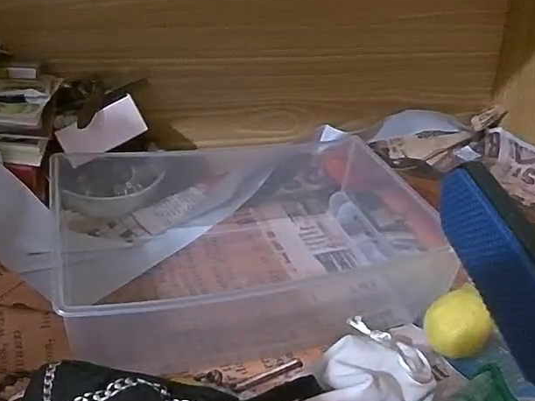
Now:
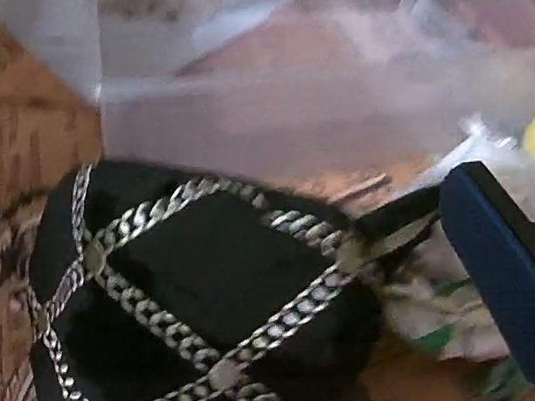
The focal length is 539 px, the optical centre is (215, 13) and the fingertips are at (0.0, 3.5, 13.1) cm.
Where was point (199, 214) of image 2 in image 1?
[125, 399]
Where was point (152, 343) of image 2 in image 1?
out of view
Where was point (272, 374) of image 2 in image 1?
out of view
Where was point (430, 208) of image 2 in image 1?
[302, 393]
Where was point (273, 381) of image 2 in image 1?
out of view
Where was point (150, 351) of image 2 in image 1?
out of view
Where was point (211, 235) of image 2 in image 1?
out of view
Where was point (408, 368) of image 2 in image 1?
out of view
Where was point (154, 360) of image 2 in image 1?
out of view
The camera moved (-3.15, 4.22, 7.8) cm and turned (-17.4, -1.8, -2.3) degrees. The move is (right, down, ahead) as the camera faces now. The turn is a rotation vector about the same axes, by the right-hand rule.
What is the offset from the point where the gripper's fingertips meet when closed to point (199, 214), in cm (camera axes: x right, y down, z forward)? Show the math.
In image 1: (125, 399)
Lens distortion: too large to triangulate
Estimated depth: about 13.3 cm
Right of the camera: about -0.4 cm
Down from the camera: about 5.2 cm
Offset = (right, down, depth) - fingertips = (-0.4, 5.2, 13.3) - (0.0, 3.5, 13.1) = (-0.4, 1.7, 0.2) cm
Would closing now pinch that exact spot? maybe
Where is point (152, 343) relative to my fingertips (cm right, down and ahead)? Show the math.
In image 1: out of view, so can't triangulate
Estimated depth: about 12.2 cm
Right of the camera: about -1.6 cm
Down from the camera: about 8.7 cm
Offset = (right, down, depth) - fingertips = (-1.6, 8.7, 12.2) - (0.0, 3.5, 13.1) = (-1.6, 5.2, -0.9) cm
Would closing now pinch that exact spot? no
